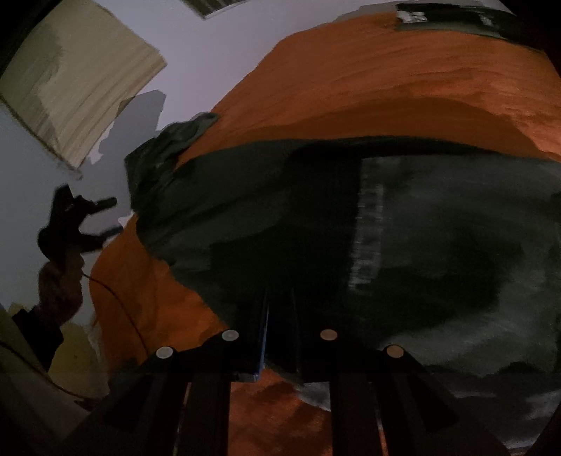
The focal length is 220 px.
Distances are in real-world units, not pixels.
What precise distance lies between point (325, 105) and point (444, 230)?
304 millimetres

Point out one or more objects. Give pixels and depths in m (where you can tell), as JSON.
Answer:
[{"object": "orange fuzzy blanket", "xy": [403, 81], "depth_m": 0.247}, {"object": "light wooden panel", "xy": [70, 81]}, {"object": "dark green cloth garment", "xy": [316, 218], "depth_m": 0.218}, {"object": "thin dark cable", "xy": [127, 314]}, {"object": "pale wall", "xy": [217, 53]}]

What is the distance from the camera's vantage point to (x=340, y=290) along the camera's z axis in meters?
0.170

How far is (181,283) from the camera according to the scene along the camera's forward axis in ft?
1.003

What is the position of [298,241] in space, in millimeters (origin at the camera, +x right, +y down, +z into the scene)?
(19, 4, 218)

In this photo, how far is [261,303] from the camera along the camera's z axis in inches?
4.24

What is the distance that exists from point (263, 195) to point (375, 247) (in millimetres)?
160

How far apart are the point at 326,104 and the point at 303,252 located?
286mm

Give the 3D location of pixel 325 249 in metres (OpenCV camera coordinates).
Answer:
(0.042, 0.011, 0.196)

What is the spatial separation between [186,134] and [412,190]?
85.0 cm

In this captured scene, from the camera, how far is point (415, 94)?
22.2 centimetres

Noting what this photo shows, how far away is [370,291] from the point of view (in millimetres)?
155

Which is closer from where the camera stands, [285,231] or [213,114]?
[285,231]

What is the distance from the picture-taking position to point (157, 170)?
29.96 inches

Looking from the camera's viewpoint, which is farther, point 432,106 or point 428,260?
point 432,106

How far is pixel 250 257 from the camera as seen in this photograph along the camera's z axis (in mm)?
246

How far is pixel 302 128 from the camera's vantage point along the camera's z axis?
0.330 metres

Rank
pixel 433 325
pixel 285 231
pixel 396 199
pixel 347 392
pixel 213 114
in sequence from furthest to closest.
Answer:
pixel 213 114, pixel 285 231, pixel 396 199, pixel 433 325, pixel 347 392
